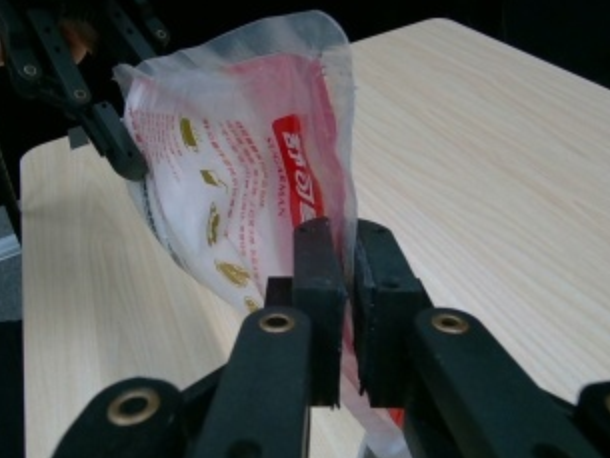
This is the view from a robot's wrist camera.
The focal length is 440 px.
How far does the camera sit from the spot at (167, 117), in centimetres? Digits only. 18.8
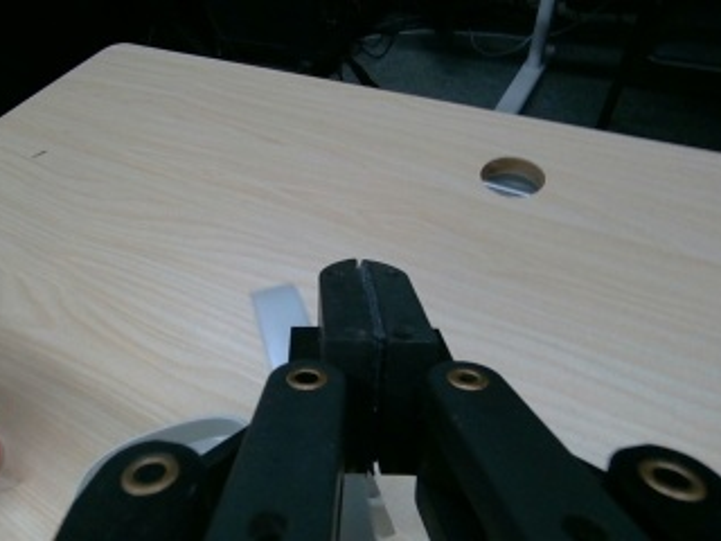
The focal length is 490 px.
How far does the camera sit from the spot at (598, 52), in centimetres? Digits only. 158.6
